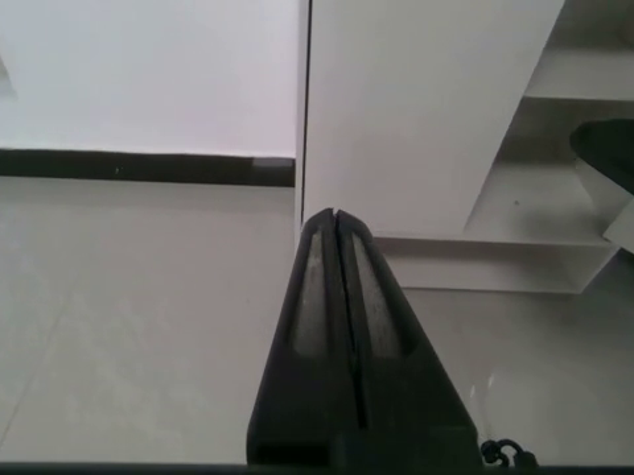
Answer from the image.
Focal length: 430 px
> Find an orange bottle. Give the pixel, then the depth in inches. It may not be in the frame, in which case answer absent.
absent
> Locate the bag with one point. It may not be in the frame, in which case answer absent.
absent
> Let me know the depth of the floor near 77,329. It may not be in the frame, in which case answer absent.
26.4 inches or so.
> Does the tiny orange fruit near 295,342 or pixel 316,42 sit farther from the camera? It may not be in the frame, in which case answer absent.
absent
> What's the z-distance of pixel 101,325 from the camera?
It's roughly 26.7 inches from the lens.
